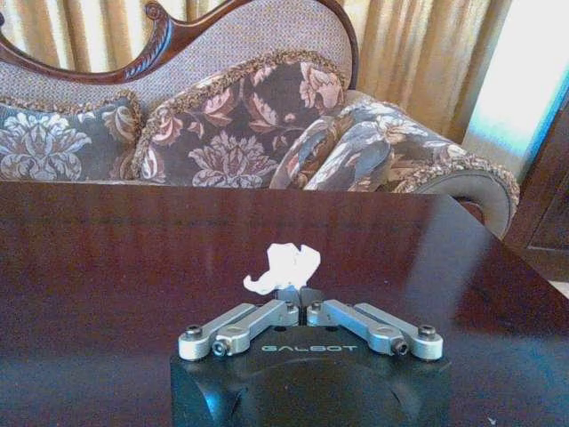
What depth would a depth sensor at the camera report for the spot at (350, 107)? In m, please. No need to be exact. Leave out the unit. 1.2
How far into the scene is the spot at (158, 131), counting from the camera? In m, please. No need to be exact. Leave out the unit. 1.2
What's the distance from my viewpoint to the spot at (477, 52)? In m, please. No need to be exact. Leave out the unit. 2.0
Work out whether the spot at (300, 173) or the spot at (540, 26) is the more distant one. spot at (540, 26)
